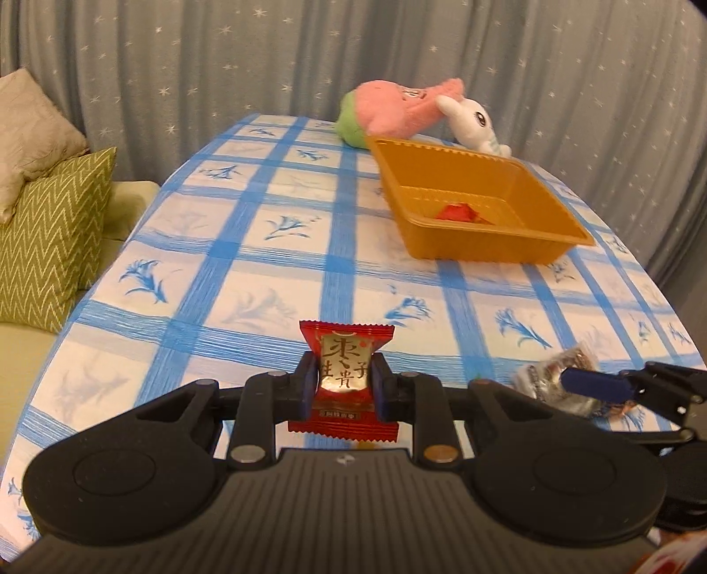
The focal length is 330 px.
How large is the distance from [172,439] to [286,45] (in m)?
0.825

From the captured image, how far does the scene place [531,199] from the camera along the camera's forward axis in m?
0.433

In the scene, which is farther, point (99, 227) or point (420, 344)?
point (99, 227)

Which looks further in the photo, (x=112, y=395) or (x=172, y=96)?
(x=172, y=96)

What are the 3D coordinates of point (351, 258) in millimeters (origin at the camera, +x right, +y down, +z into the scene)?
(6, -21, 328)

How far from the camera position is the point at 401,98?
52.1cm

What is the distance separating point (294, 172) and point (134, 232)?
0.238m

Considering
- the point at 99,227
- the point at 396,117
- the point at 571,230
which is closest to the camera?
the point at 571,230

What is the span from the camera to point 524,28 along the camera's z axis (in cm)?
52.3

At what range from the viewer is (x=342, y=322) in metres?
0.264

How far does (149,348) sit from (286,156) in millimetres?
389

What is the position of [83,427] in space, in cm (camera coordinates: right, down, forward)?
(-17.5, 9.9, 15.1)

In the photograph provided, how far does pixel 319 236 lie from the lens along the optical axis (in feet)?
1.145

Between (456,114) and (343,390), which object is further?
(456,114)

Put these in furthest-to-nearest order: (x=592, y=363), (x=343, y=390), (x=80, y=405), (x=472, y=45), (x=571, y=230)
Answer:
1. (x=472, y=45)
2. (x=571, y=230)
3. (x=592, y=363)
4. (x=80, y=405)
5. (x=343, y=390)

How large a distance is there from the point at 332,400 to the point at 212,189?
1.144ft

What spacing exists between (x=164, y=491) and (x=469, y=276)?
1.104 feet

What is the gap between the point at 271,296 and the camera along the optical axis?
0.898ft

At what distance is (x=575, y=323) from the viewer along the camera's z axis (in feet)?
0.986

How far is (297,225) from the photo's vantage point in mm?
356

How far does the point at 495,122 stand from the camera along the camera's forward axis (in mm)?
720

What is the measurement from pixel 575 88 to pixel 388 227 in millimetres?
818

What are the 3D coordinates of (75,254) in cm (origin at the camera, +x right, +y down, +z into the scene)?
(-60.8, -5.8, 55.9)
